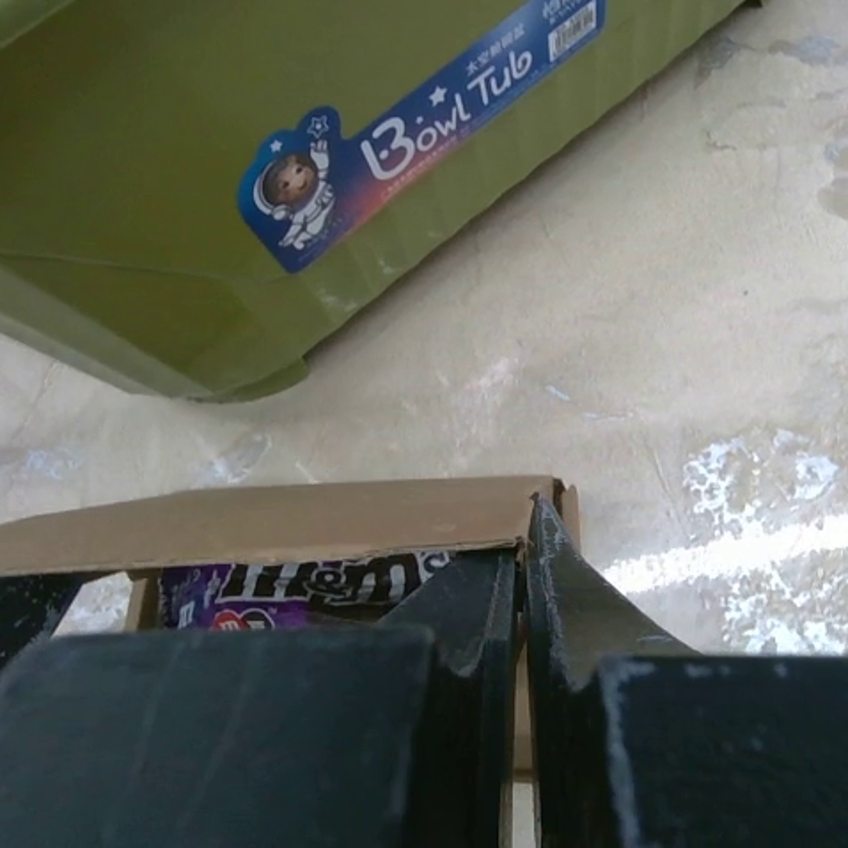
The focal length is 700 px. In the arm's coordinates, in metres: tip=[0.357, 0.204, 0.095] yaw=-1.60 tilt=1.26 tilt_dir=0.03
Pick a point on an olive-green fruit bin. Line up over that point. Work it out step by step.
Olive-green fruit bin: pixel (109, 119)
Spot straight below the gripper: (562, 581)
Error right in the image ≈ -0.066 m
Error up in the image ≈ 0.060 m
Image right, in the arm's axes = (cos(yaw), sin(yaw)) = (cos(-1.60), sin(-1.60)) = (-0.029, -1.000)
Image up, in the arm's axes = (-sin(yaw), cos(yaw)) = (1.000, -0.029)
Move = error right × image right + error up × image up = -0.066 × (-0.029, -1.000) + 0.060 × (1.000, -0.029) = (0.062, 0.064) m
Target = tip + move = (0.357, 0.204) + (0.062, 0.064) = (0.419, 0.268) m
Length of the move = √(0.062² + 0.064²) = 0.089 m
Already lined up (within 0.02 m)? 0.089 ≥ 0.02, so no
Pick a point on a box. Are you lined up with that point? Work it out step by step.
Box: pixel (64, 547)
Spot straight below the gripper: (562, 581)
Error right in the image ≈ -0.086 m
Error up in the image ≈ -0.011 m (as if seen from straight overhead; perspective puts the point's pixel above the landing spot)
Image right, in the arm's axes = (cos(yaw), sin(yaw)) = (cos(-1.60), sin(-1.60)) = (-0.029, -1.000)
Image up, in the arm's axes = (-sin(yaw), cos(yaw)) = (1.000, -0.029)
Move = error right × image right + error up × image up = -0.086 × (-0.029, -1.000) + (-0.011) × (1.000, -0.029) = (-0.009, 0.086) m
Target = tip + move = (0.357, 0.204) + (-0.009, 0.086) = (0.348, 0.290) m
Length of the move = √((-0.009)² + 0.086²) = 0.086 m
Lined up (within 0.02 m)? 0.086 ≥ 0.02, so no
